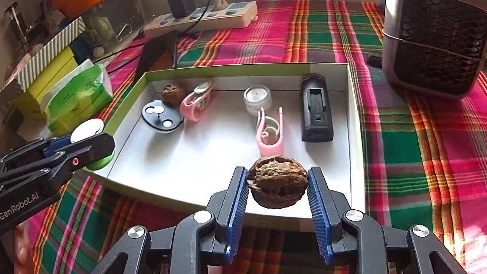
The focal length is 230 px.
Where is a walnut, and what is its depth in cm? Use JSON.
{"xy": [276, 181], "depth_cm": 10.5}
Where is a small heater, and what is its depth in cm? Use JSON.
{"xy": [438, 15], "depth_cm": 14.6}
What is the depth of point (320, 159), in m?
0.18
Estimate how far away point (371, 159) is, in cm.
17.3
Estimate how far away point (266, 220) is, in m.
0.12
